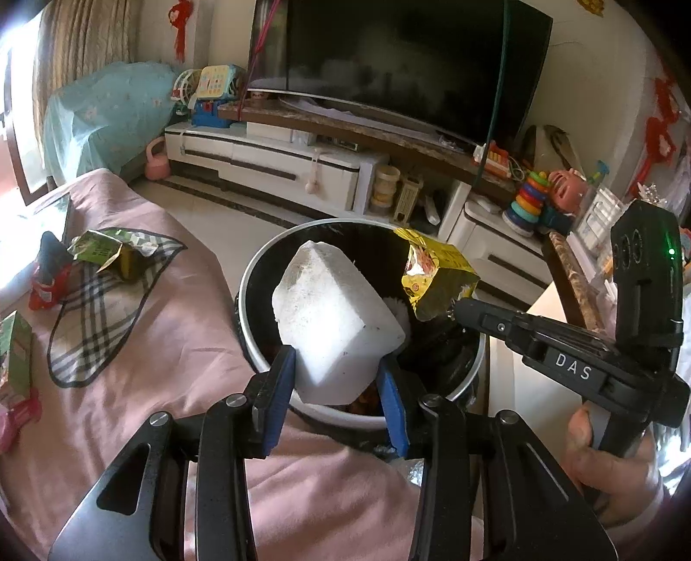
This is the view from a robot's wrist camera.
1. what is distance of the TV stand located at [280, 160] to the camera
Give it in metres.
about 0.993 m
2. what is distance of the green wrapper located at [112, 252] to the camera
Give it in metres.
about 0.189 m
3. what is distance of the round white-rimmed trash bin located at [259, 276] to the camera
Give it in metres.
about 0.215 m
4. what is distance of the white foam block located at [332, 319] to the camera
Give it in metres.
about 0.100 m
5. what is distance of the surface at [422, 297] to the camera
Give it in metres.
about 0.166 m
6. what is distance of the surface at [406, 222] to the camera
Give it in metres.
about 1.027 m
